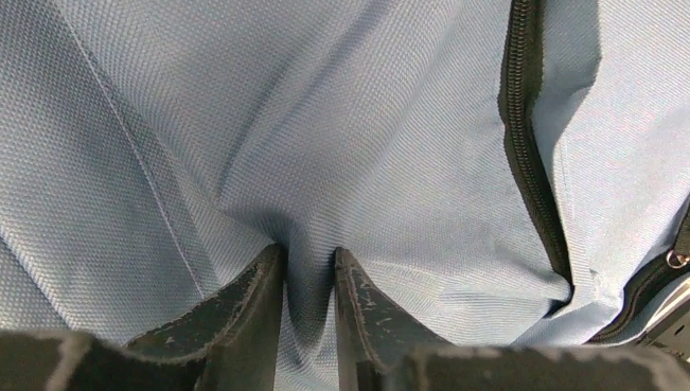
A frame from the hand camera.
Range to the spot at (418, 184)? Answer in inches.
6.7 inches

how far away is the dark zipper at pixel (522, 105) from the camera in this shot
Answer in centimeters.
17.7 centimeters

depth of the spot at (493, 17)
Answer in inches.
6.3 inches

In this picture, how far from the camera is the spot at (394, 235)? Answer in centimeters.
17.2 centimeters

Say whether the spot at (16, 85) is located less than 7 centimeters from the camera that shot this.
No

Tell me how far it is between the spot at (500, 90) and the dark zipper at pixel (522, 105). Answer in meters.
0.011 meters

